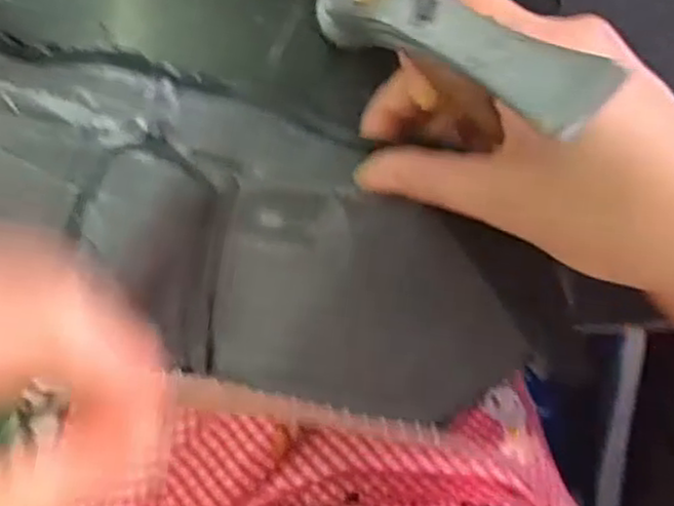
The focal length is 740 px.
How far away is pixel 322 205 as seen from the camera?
0.277 metres

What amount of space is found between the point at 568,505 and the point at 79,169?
0.361 m

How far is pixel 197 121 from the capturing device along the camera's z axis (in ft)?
0.873

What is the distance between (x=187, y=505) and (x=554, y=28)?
0.303 meters

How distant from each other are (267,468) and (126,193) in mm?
202

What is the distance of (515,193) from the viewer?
0.227m

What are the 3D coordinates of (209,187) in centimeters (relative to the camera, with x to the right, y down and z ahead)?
(-4.7, -2.5, 27.0)

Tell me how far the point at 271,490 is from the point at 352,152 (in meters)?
0.217

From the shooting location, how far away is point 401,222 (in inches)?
10.86

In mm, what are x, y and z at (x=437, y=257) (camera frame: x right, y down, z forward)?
(36, 0, 276)

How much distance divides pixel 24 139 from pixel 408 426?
0.181 metres

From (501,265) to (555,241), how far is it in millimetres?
58

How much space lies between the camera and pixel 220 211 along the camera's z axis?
27.4 centimetres

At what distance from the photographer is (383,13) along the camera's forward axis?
207mm

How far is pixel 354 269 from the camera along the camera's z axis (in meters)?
0.281

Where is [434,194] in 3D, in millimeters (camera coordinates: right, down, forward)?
(32, -21, 250)

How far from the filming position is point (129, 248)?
0.269 m

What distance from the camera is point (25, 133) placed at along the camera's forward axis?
0.266m
